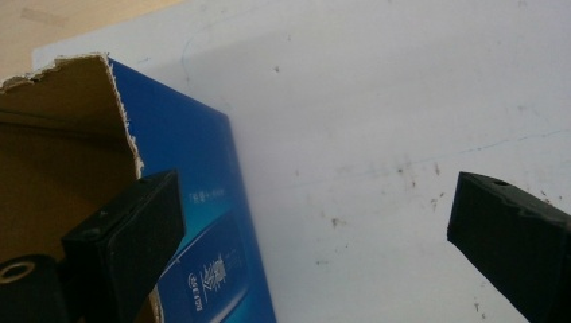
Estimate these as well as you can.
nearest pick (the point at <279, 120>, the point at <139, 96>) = The point at <139, 96>
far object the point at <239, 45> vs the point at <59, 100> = The point at <239, 45>
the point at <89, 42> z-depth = 31.7 centimetres
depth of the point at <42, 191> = 18.7 centimetres
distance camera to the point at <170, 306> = 13.7 centimetres
